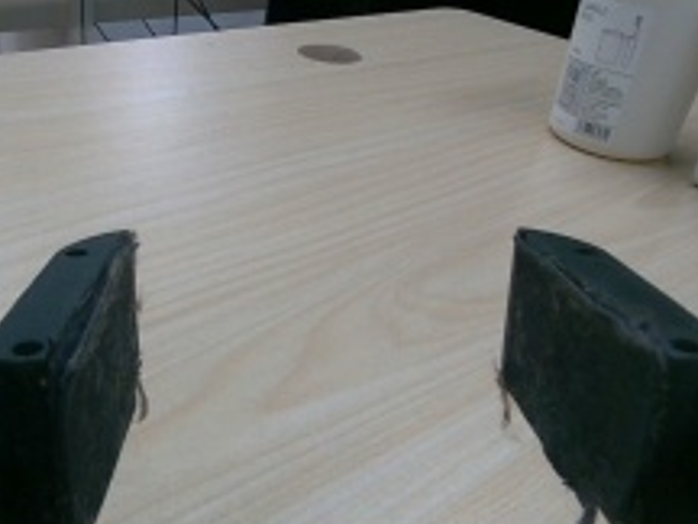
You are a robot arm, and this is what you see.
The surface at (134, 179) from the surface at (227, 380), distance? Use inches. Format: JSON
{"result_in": 5.4}
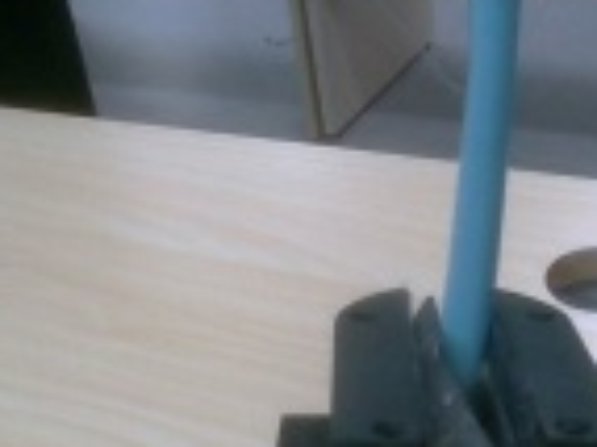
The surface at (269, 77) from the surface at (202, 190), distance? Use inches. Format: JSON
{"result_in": 70.4}
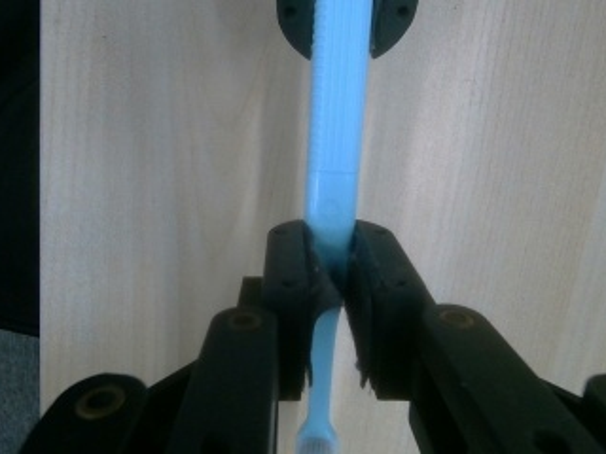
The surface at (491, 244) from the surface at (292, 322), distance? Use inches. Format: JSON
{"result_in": 4.1}
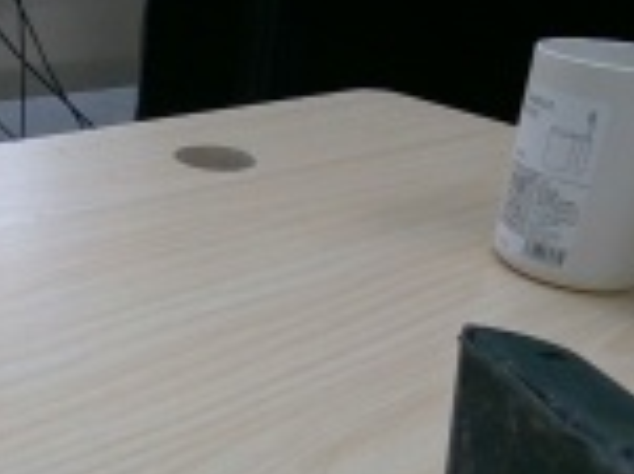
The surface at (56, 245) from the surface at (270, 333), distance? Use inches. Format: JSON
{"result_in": 4.5}
